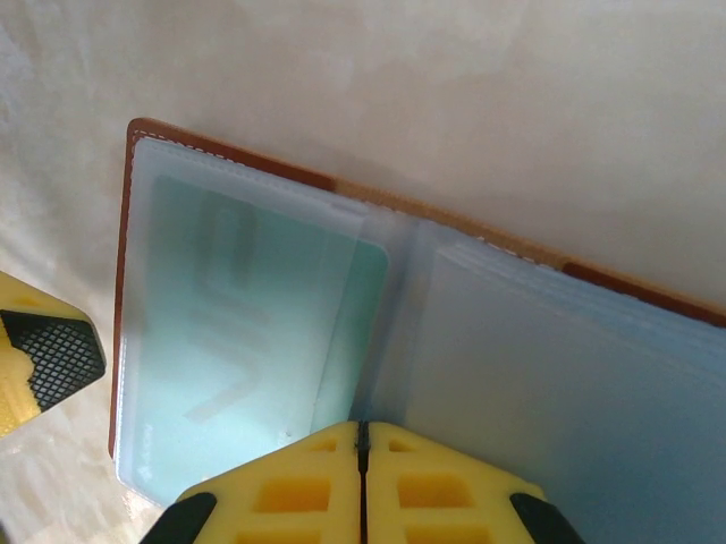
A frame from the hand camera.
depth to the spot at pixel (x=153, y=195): 10.9 cm
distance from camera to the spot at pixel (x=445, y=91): 7.7 cm
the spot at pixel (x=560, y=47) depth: 6.7 cm
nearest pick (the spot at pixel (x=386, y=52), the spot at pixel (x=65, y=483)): the spot at pixel (x=386, y=52)
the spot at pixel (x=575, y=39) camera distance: 6.6 cm
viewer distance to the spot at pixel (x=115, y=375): 13.8 cm
